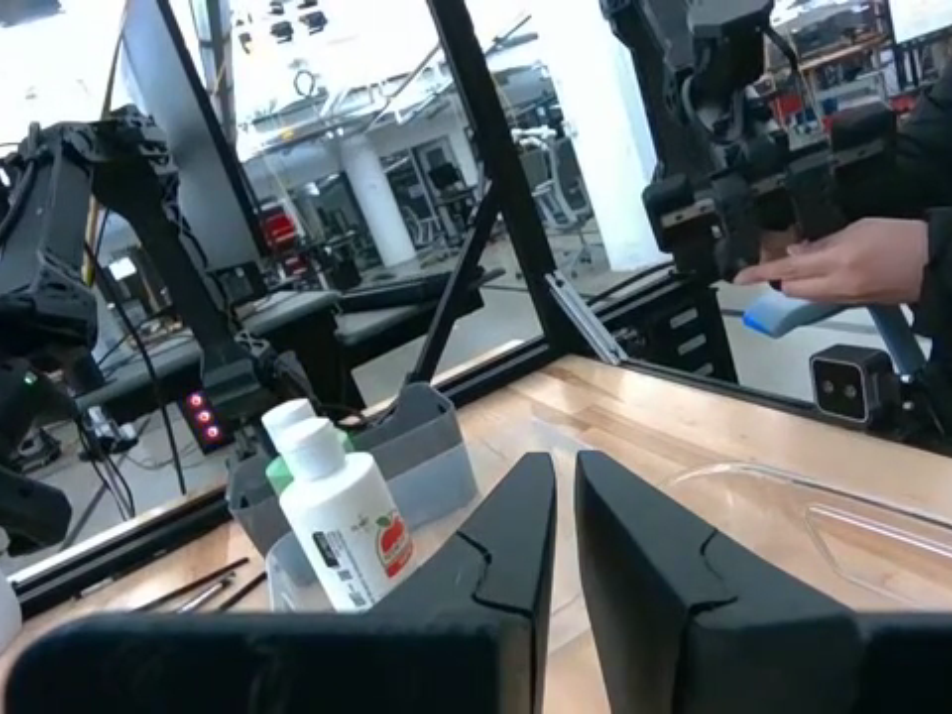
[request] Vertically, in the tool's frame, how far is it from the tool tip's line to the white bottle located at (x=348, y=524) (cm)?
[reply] down 14.4
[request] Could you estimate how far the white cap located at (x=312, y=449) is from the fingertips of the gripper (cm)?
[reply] 21.7
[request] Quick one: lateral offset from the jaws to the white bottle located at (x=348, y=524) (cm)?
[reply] left 9.5
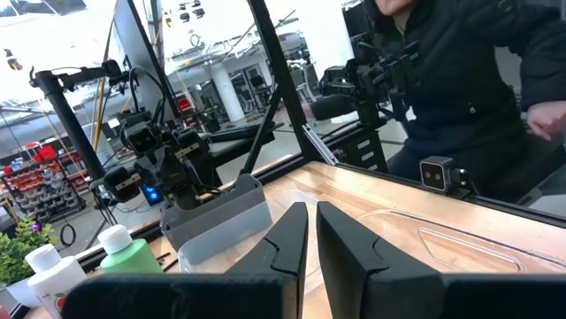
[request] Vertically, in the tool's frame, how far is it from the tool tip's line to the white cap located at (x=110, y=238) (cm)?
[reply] down 18.7
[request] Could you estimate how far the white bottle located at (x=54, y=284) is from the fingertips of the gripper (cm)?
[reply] 44.2
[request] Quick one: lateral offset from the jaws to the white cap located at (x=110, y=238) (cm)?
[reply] left 26.1
